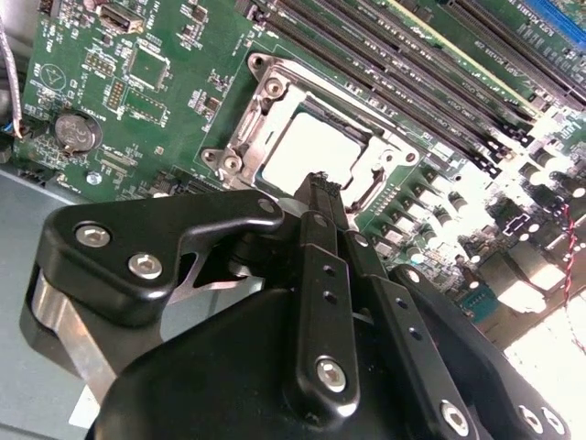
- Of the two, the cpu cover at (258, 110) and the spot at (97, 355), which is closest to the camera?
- The spot at (97, 355)
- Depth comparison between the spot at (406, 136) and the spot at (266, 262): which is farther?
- The spot at (406, 136)
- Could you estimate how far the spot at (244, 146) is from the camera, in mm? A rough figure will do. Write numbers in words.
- One hundred ninety millimetres
